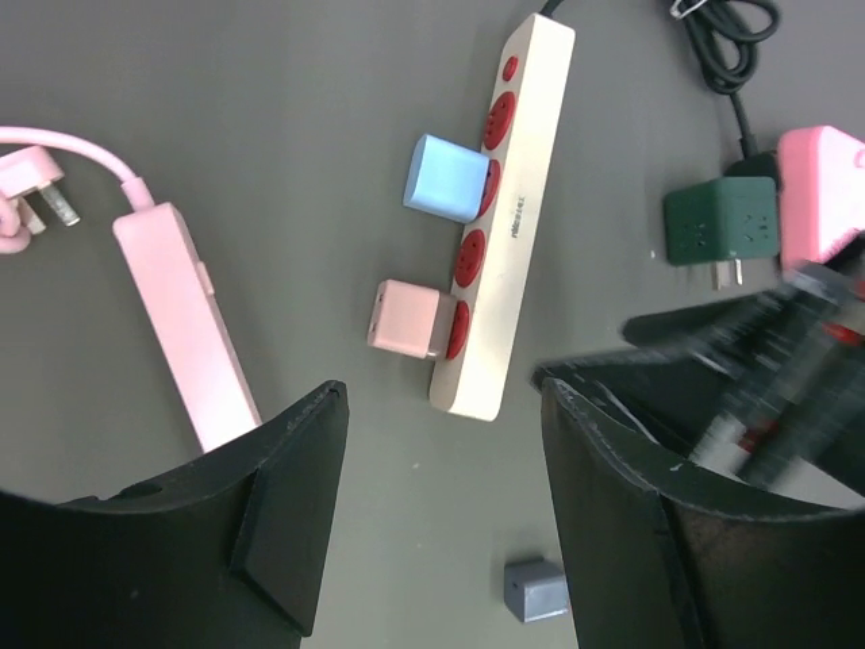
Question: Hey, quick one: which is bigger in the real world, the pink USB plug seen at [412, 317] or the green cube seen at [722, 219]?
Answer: the green cube

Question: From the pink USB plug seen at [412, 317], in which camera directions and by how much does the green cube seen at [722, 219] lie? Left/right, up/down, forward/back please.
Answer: right 8.3 in, up 2.7 in, forward 2.2 in

